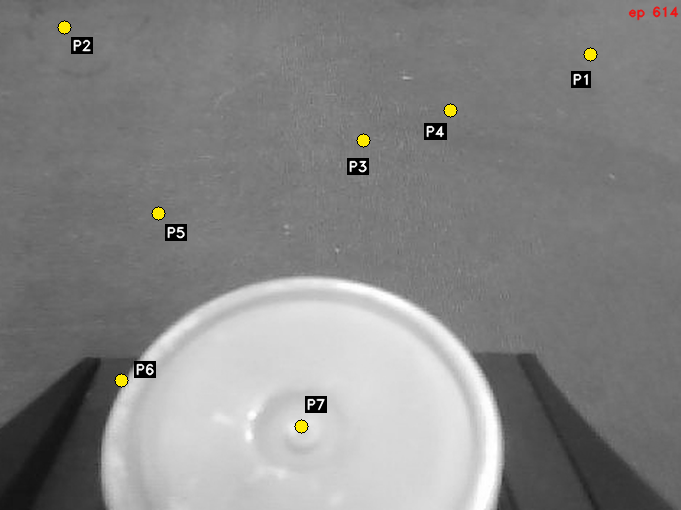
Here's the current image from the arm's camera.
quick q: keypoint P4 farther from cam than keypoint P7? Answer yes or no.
Yes.
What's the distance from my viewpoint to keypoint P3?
Approximately 54 centimeters.
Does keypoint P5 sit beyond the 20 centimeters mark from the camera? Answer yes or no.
Yes.
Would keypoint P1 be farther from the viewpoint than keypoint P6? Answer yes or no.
Yes.
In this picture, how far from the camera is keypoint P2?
Approximately 60 centimeters.
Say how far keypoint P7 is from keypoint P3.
Approximately 46 centimeters.
